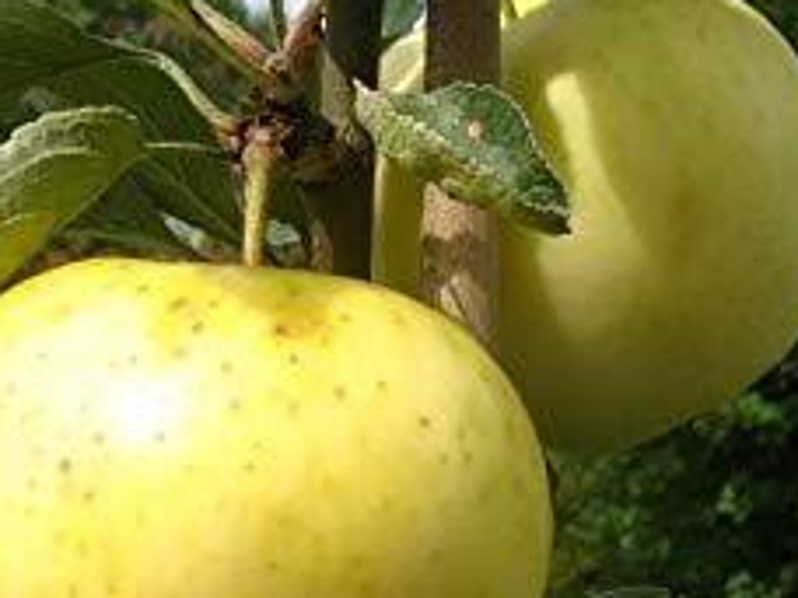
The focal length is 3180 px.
### What would you say the width of the apple stem @ (257, 187) is?
approx. 0.3cm

### How long would a straight line from the apple stem @ (257, 187) to the apple @ (222, 533) be?
approx. 6.1cm

